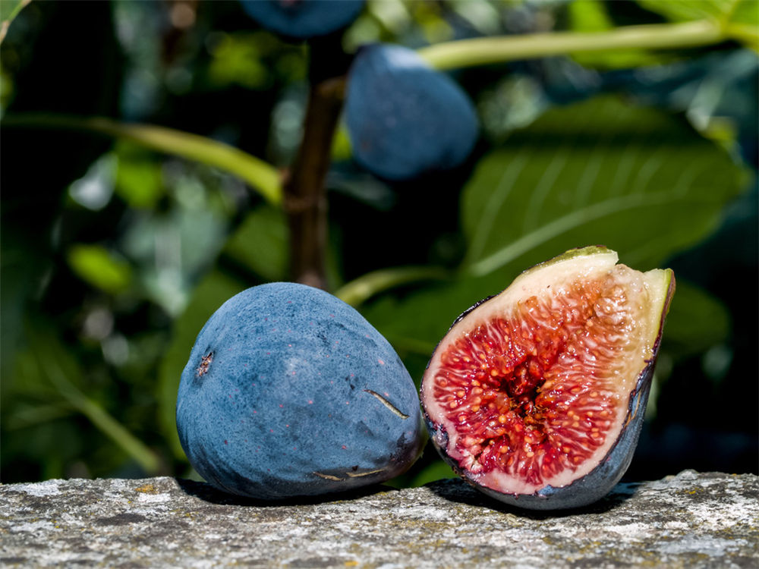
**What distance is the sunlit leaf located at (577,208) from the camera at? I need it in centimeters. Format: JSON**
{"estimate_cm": 32.2}

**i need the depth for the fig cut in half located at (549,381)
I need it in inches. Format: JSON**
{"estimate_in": 9.3}

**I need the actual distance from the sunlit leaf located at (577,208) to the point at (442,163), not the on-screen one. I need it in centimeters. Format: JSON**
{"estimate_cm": 6.3}

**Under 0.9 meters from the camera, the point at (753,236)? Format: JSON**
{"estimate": true}

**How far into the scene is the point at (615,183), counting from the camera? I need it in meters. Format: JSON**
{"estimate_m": 0.316}

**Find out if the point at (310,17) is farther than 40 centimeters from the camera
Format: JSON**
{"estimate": false}

